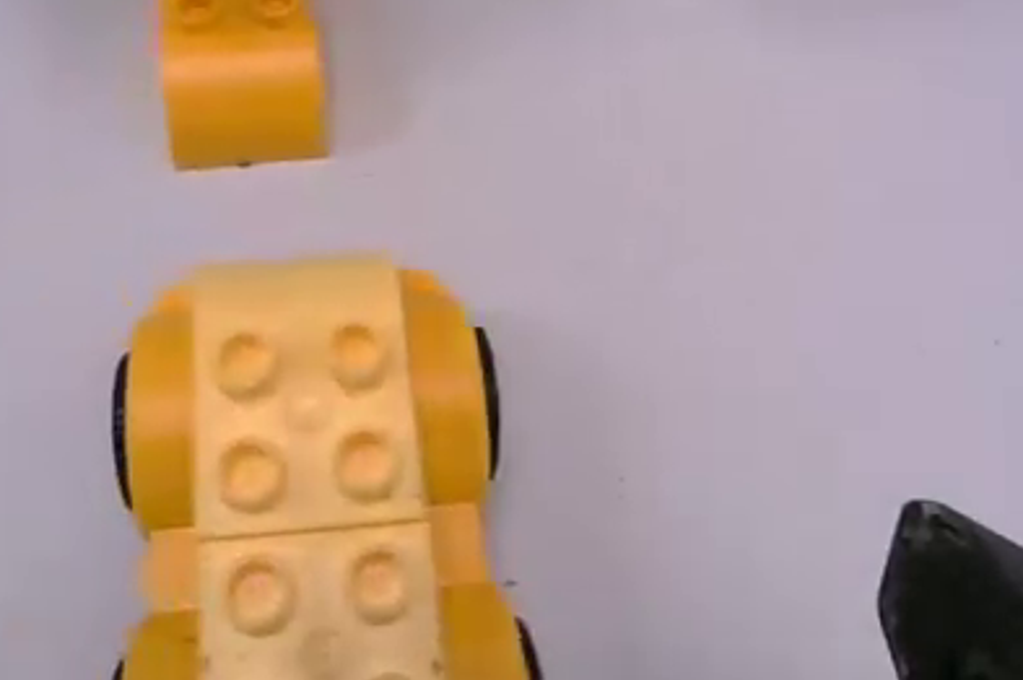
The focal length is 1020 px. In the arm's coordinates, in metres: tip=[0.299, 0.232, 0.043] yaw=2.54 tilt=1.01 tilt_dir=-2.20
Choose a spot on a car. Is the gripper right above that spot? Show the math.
Car: at (318, 546)
Where the gripper would land: (379, 639)
Error right in the picture ≈ -0.008 m
Error up in the picture ≈ 0.012 m
Picture right, in the arm's axes = (cos(yaw), sin(yaw)) = (cos(2.54), sin(2.54)) = (-0.824, 0.566)
Picture up, in the arm's axes = (-sin(yaw), cos(yaw)) = (-0.566, -0.824)
Move = error right × picture right + error up × picture up = -0.008 × (-0.824, 0.566) + 0.012 × (-0.566, -0.824) = (0.000, -0.014) m
Goal = tip + move = (0.299, 0.232) + (0.000, -0.014) = (0.299, 0.218) m
Distance to move = √(0.000² + (-0.014)²) = 0.014 m
Lined up (within 0.02 m)? 0.014 < 0.02, so yes
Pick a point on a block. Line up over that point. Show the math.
Block: at (245, 55)
Where the gripper would land: (379, 639)
Error right in the picture ≈ -0.026 m
Error up in the picture ≈ 0.109 m
Picture right, in the arm's axes = (cos(yaw), sin(yaw)) = (cos(2.54), sin(2.54)) = (-0.824, 0.566)
Picture up, in the arm's axes = (-sin(yaw), cos(yaw)) = (-0.566, -0.824)
Move = error right × picture right + error up × picture up = -0.026 × (-0.824, 0.566) + 0.109 × (-0.566, -0.824) = (-0.040, -0.105) m
Goal = tip + move = (0.299, 0.232) + (-0.040, -0.105) = (0.259, 0.127) m
Distance to move = √((-0.040)² + (-0.105)²) = 0.112 m
Lined up before moving (within 0.02 m)? 0.112 ≥ 0.02, so no
